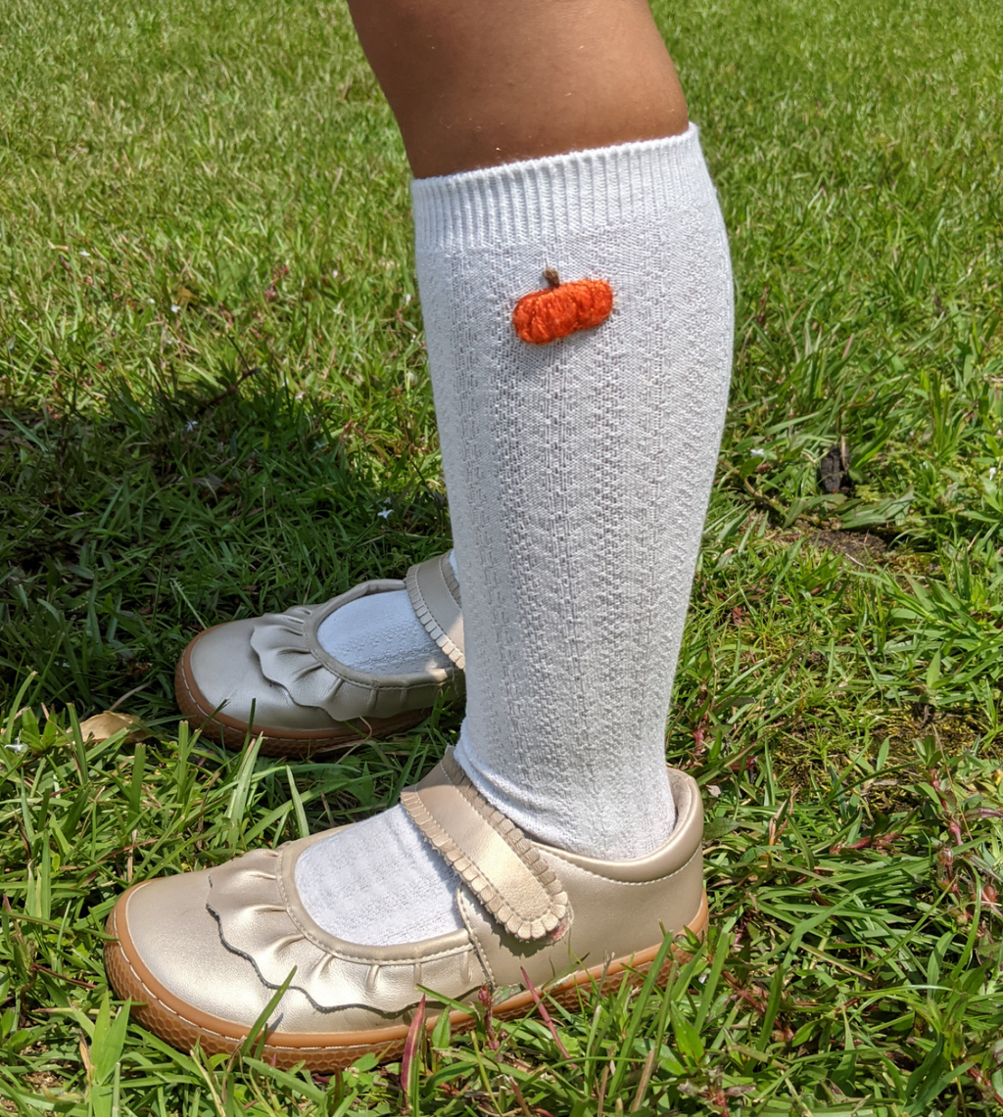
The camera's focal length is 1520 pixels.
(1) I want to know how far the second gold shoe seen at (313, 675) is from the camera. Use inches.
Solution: roughly 23.4 in
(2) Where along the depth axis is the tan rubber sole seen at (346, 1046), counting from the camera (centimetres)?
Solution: roughly 48.2 cm
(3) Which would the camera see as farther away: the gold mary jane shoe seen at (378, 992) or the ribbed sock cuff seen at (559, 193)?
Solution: the gold mary jane shoe
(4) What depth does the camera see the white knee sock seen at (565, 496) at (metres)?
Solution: roughly 0.434 m
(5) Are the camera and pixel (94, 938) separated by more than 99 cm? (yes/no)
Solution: no
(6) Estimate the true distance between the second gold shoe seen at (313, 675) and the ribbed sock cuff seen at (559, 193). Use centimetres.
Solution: roughly 24.9 cm
